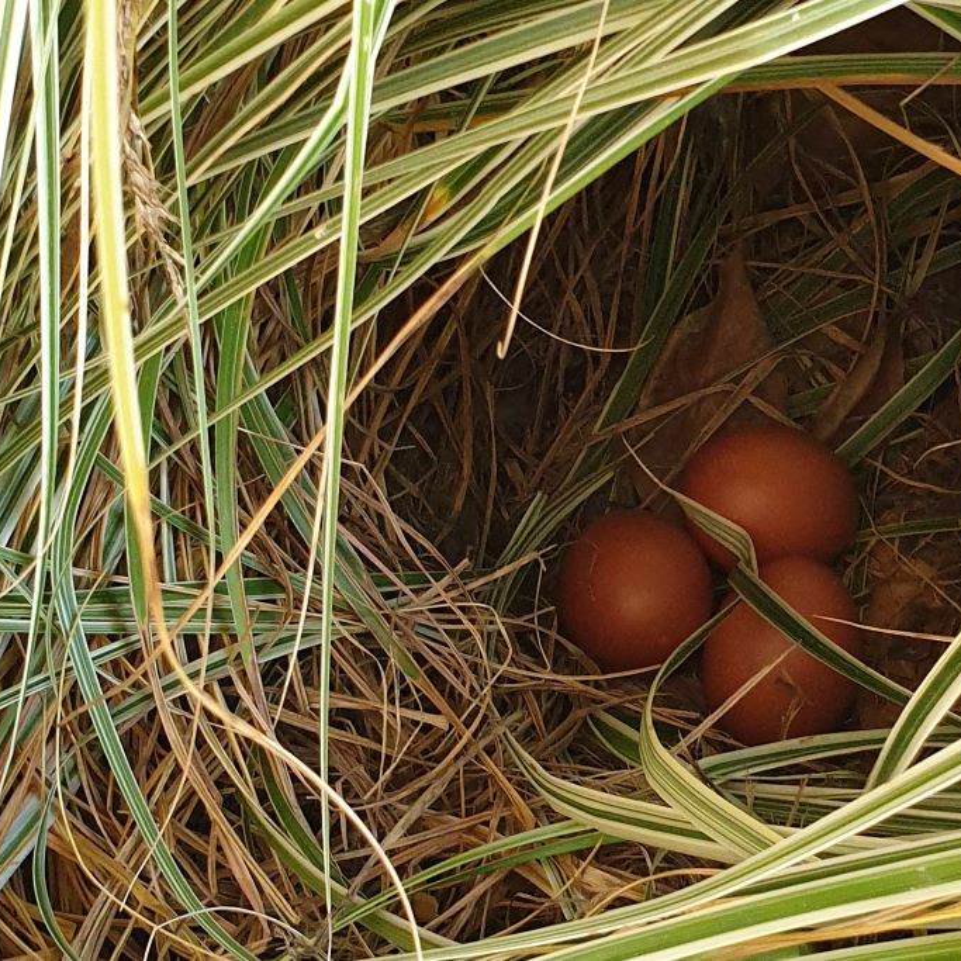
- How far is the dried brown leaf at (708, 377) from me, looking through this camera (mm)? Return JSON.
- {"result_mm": 512}
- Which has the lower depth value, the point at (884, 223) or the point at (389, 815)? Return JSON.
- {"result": "point at (389, 815)"}
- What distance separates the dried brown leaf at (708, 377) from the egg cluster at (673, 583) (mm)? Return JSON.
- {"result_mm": 75}
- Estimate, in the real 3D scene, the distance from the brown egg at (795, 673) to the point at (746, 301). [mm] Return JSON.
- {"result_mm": 123}
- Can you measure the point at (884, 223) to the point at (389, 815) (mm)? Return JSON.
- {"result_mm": 224}
